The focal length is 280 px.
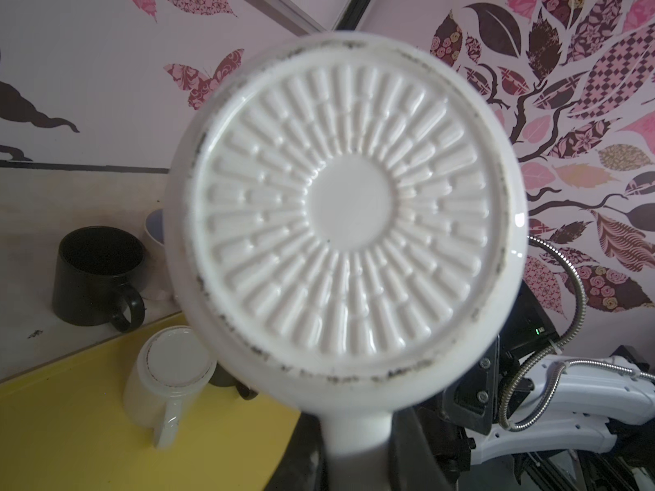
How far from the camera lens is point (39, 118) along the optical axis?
50.7 centimetres

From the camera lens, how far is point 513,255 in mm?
62

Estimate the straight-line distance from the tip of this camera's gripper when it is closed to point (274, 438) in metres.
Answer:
0.392

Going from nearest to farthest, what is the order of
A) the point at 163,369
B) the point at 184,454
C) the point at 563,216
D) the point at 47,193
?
the point at 163,369, the point at 184,454, the point at 47,193, the point at 563,216

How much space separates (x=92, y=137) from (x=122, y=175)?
0.259 ft

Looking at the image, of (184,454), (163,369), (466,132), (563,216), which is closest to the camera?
(466,132)

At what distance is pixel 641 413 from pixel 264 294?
1.581 ft

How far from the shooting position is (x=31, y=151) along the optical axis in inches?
20.73

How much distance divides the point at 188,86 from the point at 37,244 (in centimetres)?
39.9

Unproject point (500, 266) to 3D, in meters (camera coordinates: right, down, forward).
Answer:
(0.041, 0.005, 0.061)

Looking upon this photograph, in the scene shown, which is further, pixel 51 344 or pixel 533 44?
pixel 533 44

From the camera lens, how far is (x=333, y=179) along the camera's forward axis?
0.246ft

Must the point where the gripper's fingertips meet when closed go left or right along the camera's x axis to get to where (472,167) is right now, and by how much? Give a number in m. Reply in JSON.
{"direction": "right", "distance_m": 0.030}

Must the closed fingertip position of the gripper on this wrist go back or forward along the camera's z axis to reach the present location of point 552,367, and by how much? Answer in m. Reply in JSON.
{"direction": "forward", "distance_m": 0.211}

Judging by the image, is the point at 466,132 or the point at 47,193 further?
the point at 47,193

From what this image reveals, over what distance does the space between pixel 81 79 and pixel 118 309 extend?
15.48 inches

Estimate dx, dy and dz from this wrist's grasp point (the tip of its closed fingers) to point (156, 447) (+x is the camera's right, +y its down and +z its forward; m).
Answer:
(-0.195, 0.161, 0.235)

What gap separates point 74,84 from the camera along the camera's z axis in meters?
0.507

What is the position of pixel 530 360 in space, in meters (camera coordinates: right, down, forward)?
(0.198, 0.105, 0.254)

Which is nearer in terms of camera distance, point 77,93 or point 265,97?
point 265,97

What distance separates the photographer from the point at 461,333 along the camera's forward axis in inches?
2.33

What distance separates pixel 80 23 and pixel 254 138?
2.031 feet

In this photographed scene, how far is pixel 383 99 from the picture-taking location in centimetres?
7.2

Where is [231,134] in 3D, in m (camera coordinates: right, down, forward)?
(-0.024, -0.027, 0.072)

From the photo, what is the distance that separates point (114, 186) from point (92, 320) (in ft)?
0.929

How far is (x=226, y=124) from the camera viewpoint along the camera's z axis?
0.071 meters

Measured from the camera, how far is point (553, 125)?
52.1 centimetres
